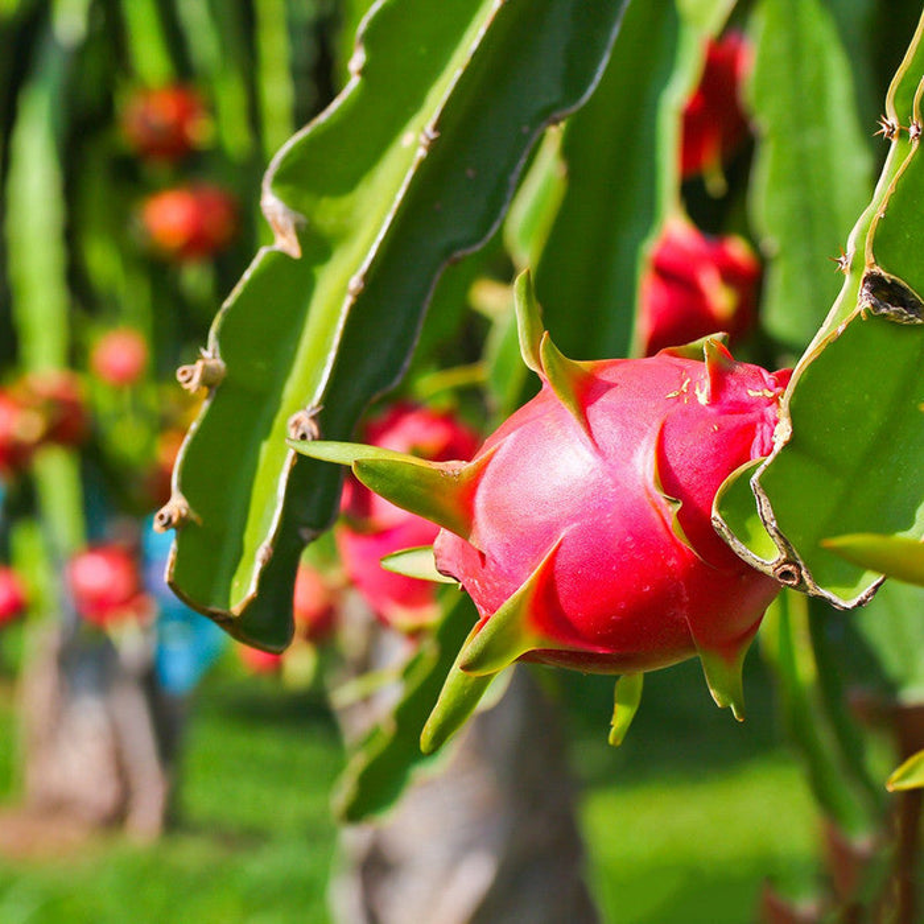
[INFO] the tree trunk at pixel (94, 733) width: 280 mm
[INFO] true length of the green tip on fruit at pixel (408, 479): 59 mm
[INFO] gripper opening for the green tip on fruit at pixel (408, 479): 16 mm
